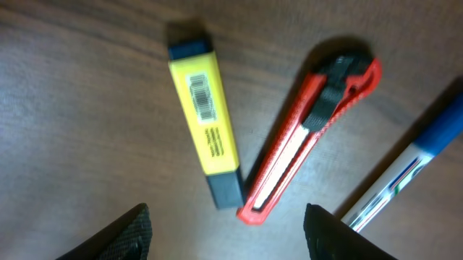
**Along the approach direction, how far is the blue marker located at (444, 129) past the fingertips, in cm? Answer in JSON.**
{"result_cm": 5.8}

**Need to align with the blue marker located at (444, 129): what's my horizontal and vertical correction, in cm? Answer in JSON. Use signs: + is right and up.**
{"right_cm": 13.1, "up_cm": 1.2}

